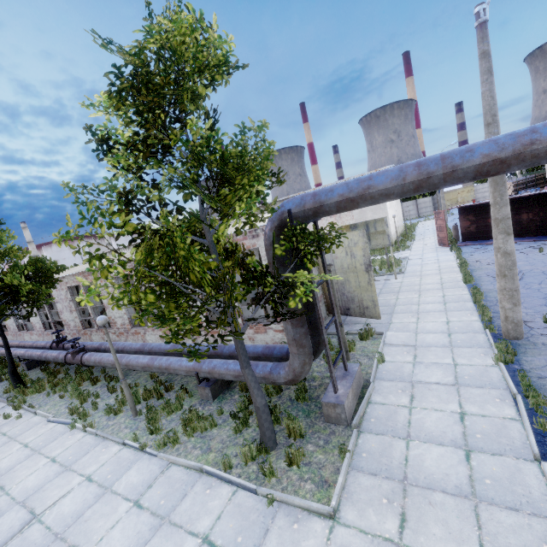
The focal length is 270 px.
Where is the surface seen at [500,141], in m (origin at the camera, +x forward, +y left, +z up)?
(3.99, -3.31, 1.93)

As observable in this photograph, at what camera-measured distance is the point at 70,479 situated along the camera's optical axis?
678 cm

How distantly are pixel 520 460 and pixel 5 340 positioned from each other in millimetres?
19039

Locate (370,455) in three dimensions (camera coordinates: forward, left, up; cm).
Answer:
(551, -195, -366)

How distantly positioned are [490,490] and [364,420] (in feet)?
7.99

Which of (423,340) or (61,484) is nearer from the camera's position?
(61,484)

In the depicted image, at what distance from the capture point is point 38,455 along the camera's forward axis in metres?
8.10

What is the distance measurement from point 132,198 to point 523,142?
6.23 meters

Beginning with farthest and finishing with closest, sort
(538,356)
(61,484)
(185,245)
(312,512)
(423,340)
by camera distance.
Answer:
1. (423,340)
2. (538,356)
3. (61,484)
4. (312,512)
5. (185,245)

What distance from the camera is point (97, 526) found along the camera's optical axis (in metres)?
5.38

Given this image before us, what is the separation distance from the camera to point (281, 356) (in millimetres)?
8203

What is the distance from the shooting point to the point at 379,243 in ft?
54.6

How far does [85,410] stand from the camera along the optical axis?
9469mm

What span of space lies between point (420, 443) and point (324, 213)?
5.02m

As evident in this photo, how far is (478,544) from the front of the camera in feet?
12.4

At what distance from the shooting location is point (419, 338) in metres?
9.45

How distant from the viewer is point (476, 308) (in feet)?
35.1

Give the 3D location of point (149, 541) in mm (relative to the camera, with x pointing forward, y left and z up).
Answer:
(4848, 2189, -4749)

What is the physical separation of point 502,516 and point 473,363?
4.24m

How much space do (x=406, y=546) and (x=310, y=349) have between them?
3592 mm

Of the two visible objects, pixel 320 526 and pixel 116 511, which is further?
pixel 116 511

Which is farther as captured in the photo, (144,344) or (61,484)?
(144,344)

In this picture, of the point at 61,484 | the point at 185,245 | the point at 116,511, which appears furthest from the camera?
the point at 61,484
